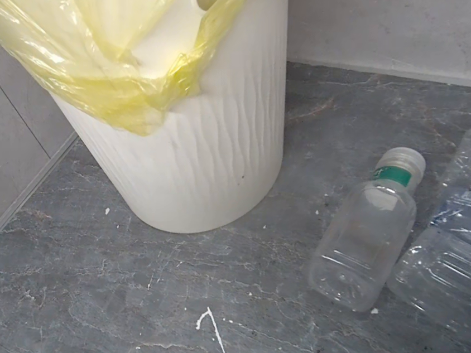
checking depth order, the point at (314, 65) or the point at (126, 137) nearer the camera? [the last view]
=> point at (126, 137)
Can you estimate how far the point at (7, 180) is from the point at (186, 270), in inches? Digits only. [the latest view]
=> 15.1
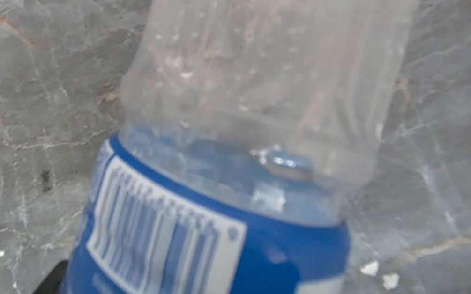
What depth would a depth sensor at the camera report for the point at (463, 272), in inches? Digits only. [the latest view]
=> 5.1
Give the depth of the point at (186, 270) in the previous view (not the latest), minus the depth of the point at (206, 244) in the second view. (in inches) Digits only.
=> 14.4
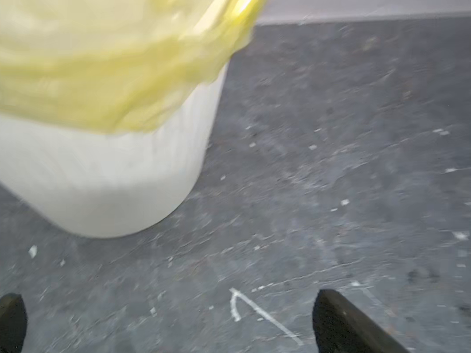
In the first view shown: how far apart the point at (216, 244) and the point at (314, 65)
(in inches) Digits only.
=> 11.8
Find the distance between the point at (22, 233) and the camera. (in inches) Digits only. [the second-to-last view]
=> 5.1
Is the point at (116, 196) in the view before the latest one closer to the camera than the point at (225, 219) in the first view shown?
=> yes
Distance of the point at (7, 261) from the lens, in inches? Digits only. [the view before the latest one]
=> 5.1
